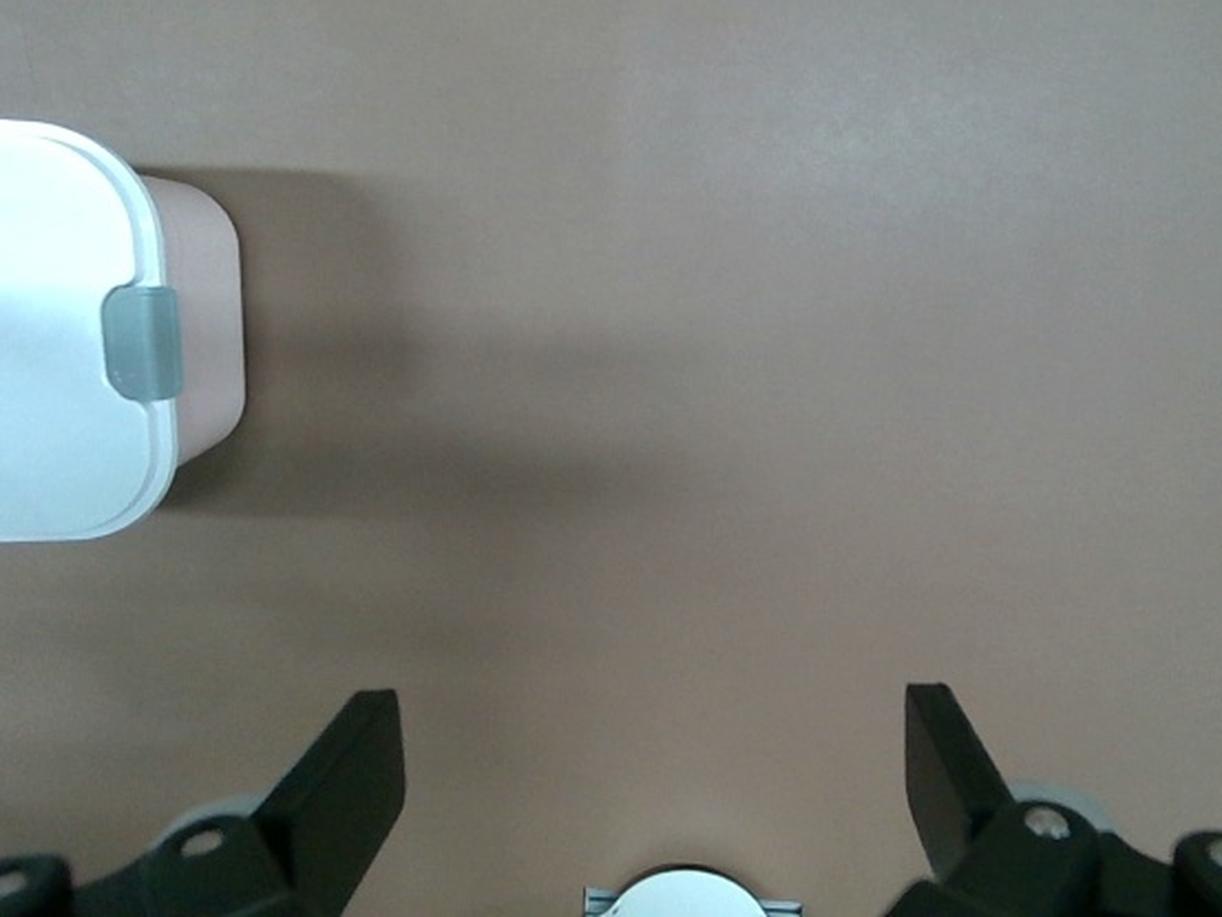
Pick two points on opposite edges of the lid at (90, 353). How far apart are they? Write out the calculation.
Physical size ~ 22.7 cm
Opposite edges: (90, 142), (90, 535)
Size in the image = 535 - 142 = 393 px
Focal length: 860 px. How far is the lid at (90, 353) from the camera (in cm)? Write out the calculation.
Distance from the camera = focal length * physical size / size in the image = 860 * 22.7 / 393 = 49.7 cm
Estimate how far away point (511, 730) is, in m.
0.699
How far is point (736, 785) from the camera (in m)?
0.706
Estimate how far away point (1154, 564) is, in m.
0.660
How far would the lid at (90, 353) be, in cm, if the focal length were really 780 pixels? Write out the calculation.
Distance from the camera = focal length * physical size / size in the image = 780 * 22.7 / 393 = 45.1 cm
